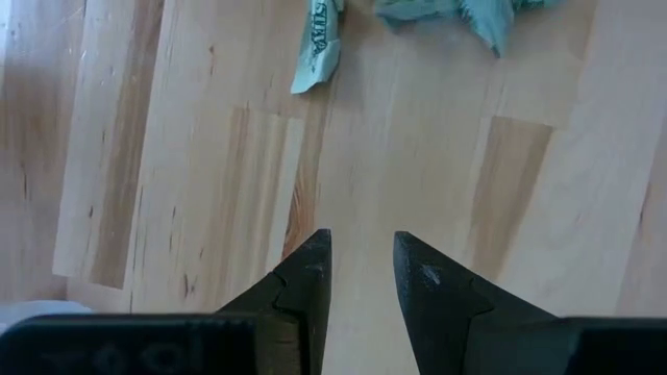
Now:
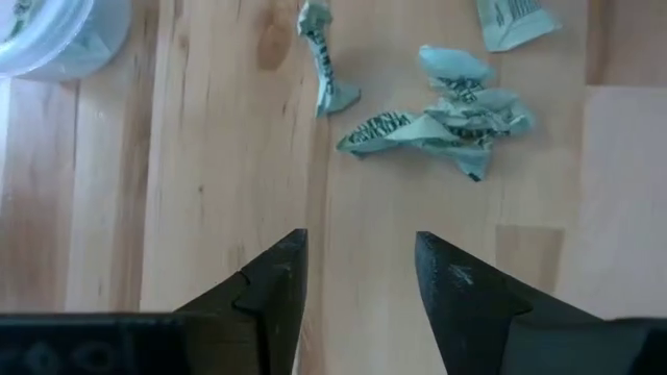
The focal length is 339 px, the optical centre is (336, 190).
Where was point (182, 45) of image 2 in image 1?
out of view
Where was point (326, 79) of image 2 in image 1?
out of view
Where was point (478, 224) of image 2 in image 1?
[476, 113]
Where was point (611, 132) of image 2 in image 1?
[616, 39]
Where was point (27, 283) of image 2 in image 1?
[29, 125]
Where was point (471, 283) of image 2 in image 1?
on the gripper
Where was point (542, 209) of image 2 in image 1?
[537, 106]
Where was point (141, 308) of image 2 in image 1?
[141, 161]
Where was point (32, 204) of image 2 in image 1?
[37, 46]
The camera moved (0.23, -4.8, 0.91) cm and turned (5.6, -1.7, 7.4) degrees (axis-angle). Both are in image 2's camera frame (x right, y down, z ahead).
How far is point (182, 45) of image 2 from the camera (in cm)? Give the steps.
Same point in image 1: out of view, so can't triangulate
Depth ≈ 18.2 cm
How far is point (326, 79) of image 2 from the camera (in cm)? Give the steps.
Same point in image 1: out of view, so can't triangulate
Depth ≈ 16.2 cm
